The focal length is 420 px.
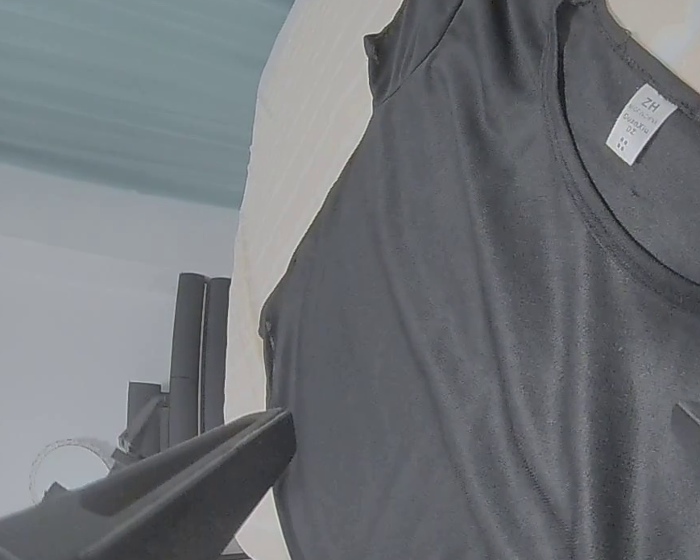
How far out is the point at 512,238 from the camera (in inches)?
7.95

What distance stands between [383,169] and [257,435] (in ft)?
0.945

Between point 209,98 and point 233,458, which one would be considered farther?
point 209,98

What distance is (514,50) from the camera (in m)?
0.204

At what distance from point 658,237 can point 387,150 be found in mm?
250

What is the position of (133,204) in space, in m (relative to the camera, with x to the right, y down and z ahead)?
(-1.343, -0.413, 2.504)

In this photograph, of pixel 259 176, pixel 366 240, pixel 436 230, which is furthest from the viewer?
pixel 259 176

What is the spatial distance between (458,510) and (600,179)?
0.667ft

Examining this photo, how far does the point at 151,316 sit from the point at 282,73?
1.835 meters

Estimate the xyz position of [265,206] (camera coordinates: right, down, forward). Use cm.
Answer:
(-17.4, -14.3, 85.6)

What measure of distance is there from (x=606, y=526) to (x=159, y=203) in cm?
281.7

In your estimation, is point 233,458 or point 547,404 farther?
point 547,404

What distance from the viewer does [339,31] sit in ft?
1.924

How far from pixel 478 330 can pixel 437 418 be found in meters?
0.068

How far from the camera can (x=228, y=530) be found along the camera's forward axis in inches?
3.10

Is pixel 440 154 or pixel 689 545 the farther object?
pixel 440 154

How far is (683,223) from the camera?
0.119m

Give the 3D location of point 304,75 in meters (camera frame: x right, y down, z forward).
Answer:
(-0.104, -0.388, 0.763)

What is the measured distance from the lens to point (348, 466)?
0.373 metres

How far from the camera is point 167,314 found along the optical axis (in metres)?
2.459

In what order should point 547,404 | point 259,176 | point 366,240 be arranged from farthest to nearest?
point 259,176
point 366,240
point 547,404

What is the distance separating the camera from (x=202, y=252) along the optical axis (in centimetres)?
261.4

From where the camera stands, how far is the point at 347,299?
0.389 meters
